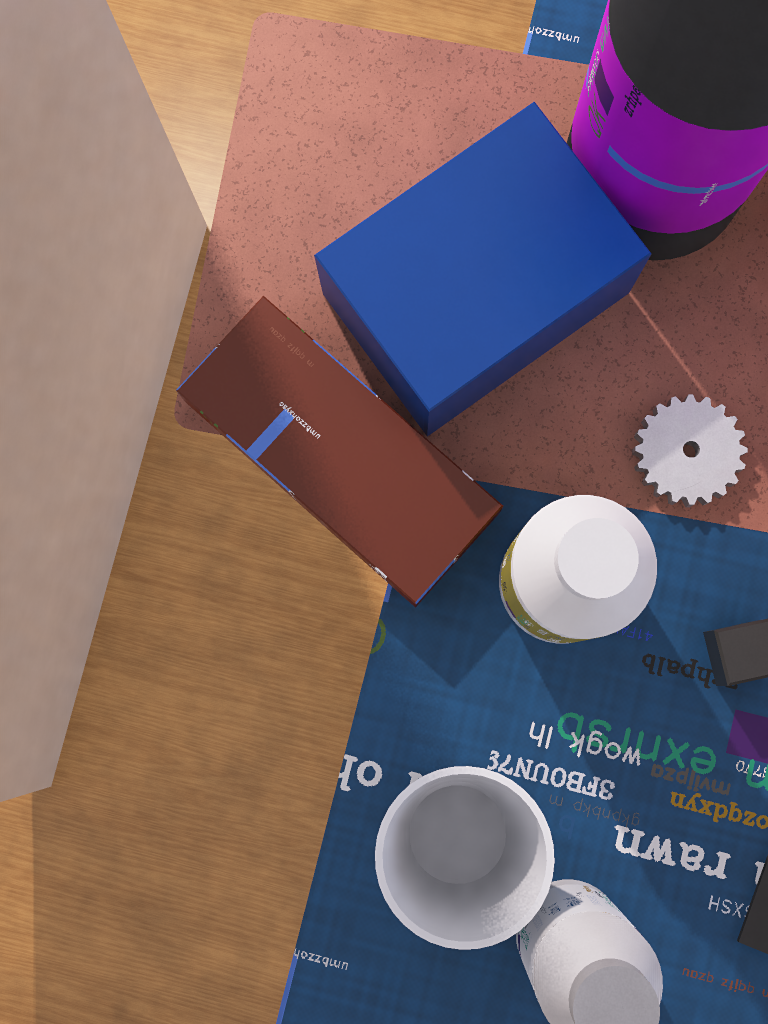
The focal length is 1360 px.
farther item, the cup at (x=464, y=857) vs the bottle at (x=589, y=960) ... the cup
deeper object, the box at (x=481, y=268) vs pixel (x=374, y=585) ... pixel (x=374, y=585)
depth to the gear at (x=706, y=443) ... 63 cm
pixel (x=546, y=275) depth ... 58 cm
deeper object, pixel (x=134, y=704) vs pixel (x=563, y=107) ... pixel (x=134, y=704)
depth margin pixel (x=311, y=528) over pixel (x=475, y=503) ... 77 cm
